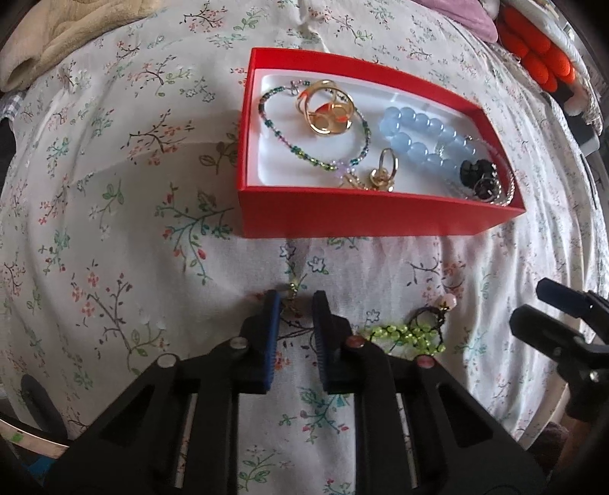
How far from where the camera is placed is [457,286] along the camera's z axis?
5.43 inches

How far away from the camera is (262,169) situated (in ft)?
0.299

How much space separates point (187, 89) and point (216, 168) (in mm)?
87

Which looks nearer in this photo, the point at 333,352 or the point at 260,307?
the point at 333,352

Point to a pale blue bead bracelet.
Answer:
(418, 133)

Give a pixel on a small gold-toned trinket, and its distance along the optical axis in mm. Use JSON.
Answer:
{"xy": [292, 293], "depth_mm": 122}

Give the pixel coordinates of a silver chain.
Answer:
(508,197)

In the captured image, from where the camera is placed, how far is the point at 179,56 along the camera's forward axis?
0.149 meters

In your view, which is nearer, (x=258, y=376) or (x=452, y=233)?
(x=258, y=376)

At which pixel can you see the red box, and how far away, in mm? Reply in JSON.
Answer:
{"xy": [376, 219], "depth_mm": 106}

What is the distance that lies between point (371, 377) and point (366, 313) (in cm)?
7.0

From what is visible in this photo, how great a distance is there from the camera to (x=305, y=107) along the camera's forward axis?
0.305 ft

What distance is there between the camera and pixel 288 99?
0.347ft

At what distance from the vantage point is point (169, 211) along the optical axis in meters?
0.118

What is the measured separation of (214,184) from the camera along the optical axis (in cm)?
12.6

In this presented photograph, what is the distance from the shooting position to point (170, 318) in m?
0.109

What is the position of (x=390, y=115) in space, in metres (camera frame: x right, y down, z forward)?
(0.057, -0.074, 0.117)

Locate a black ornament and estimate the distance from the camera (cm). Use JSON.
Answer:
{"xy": [475, 173], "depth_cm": 10.0}

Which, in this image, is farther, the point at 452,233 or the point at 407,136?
the point at 452,233

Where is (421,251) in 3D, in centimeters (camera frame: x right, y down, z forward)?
(8.4, 0.7, 14.0)

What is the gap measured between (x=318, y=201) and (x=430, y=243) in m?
0.104

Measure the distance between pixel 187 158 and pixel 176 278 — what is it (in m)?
0.072

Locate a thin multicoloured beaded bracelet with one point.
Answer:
(276, 132)
